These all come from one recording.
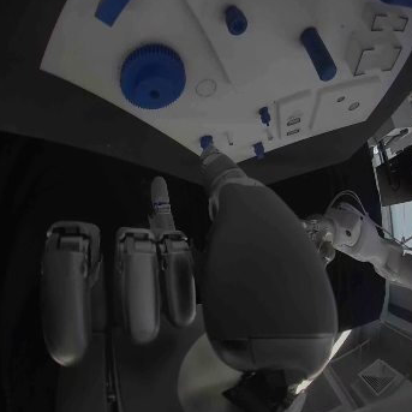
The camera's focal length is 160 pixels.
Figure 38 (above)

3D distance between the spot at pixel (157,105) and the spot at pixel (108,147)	13.1 cm
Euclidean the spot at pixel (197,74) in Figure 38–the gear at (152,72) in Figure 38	5.0 cm
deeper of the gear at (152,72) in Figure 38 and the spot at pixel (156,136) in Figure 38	the spot at pixel (156,136) in Figure 38
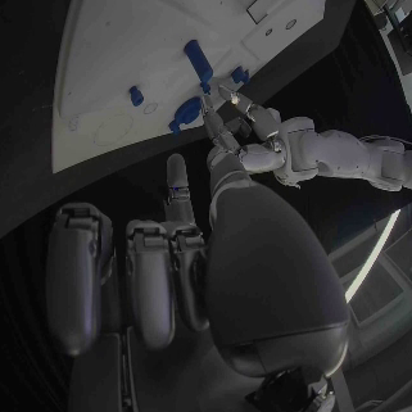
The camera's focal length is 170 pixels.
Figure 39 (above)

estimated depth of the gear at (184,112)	30.4 cm
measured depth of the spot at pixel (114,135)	23.7 cm
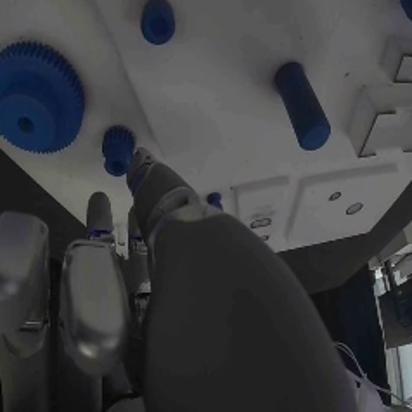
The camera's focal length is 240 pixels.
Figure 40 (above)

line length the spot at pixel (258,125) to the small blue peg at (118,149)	8.8 cm
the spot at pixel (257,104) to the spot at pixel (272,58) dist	2.6 cm
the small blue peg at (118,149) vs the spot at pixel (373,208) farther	the spot at pixel (373,208)
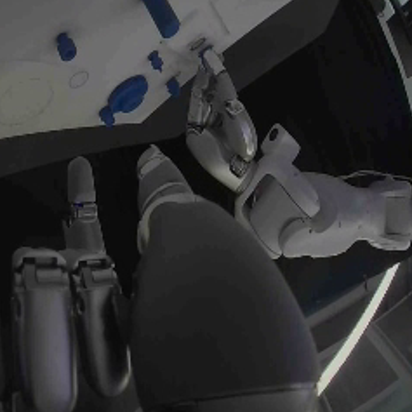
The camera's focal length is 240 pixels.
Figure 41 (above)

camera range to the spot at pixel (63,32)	13.0 cm
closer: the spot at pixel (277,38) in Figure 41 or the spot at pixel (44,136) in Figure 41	the spot at pixel (44,136) in Figure 41
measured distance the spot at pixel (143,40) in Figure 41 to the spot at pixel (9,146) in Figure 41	19.6 cm
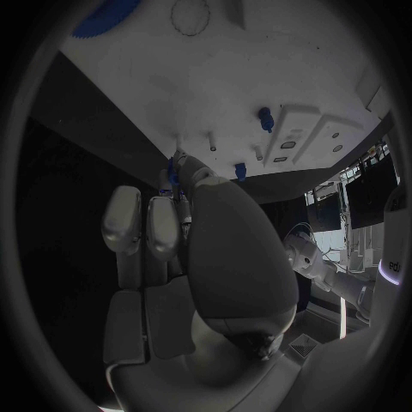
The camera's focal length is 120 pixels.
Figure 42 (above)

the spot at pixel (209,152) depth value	16.6 cm
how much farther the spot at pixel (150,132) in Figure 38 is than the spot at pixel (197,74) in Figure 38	7.8 cm
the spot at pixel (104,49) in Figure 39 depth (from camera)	9.9 cm
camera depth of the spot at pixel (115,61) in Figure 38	10.4 cm
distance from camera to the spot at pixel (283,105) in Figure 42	8.6 cm
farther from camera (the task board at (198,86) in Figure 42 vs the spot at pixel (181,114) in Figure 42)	the spot at pixel (181,114) in Figure 42
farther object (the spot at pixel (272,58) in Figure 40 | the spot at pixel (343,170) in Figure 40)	the spot at pixel (343,170) in Figure 40
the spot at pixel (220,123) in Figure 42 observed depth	11.8 cm
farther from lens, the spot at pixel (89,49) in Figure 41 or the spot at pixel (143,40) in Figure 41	the spot at pixel (143,40) in Figure 41
